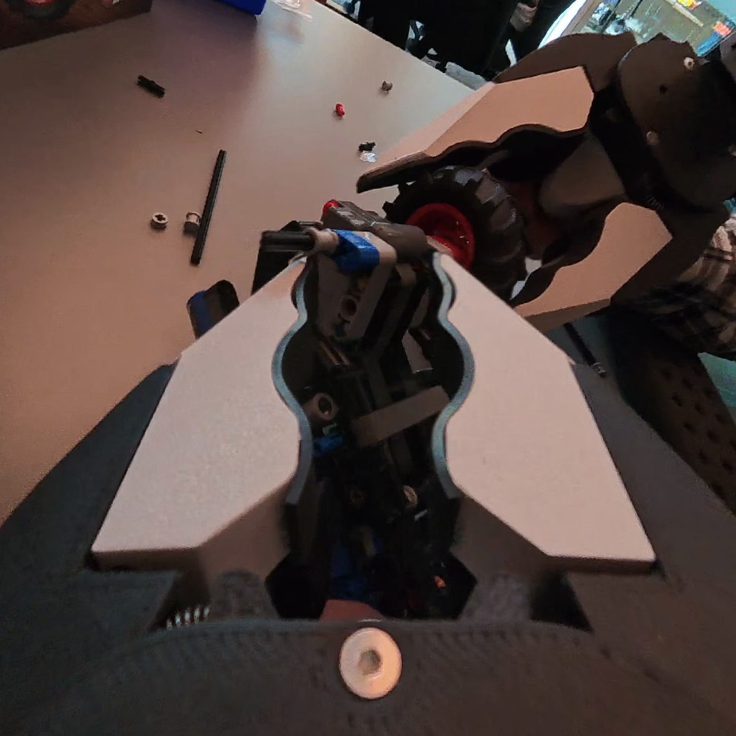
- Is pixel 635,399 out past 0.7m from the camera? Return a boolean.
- False
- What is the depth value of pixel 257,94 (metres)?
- Roughly 0.352m from the viewpoint.
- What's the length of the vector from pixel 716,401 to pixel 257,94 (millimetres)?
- 409mm
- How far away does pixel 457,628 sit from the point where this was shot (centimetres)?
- Its depth is about 5.5cm.
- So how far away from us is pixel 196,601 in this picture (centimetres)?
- 6.9cm, roughly.
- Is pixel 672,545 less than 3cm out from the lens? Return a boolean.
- False
